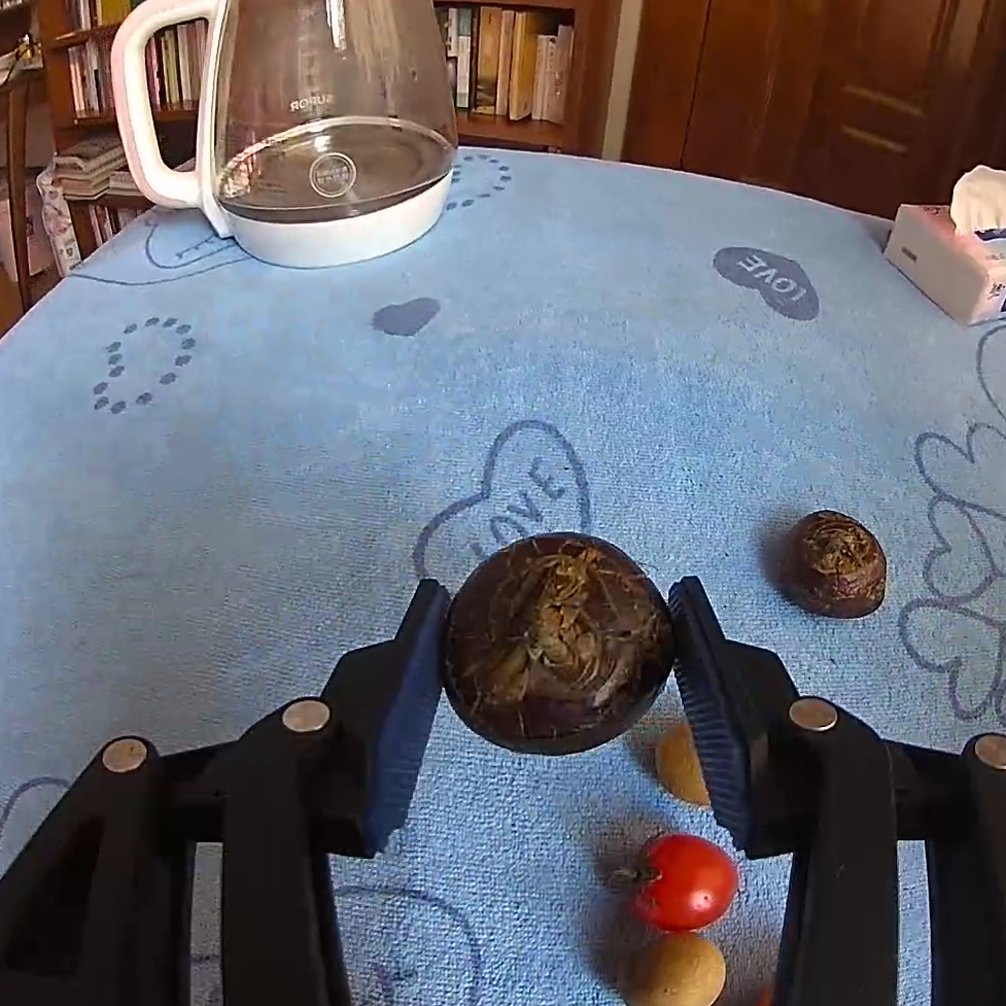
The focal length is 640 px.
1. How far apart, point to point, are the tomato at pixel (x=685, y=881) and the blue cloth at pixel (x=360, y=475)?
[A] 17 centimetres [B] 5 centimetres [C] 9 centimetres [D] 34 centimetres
A
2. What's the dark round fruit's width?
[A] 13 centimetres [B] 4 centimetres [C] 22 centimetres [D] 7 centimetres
B
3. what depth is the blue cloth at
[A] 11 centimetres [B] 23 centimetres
B
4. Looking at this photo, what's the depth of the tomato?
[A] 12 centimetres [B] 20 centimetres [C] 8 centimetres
A
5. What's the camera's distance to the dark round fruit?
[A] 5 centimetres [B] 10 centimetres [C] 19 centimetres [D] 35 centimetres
B
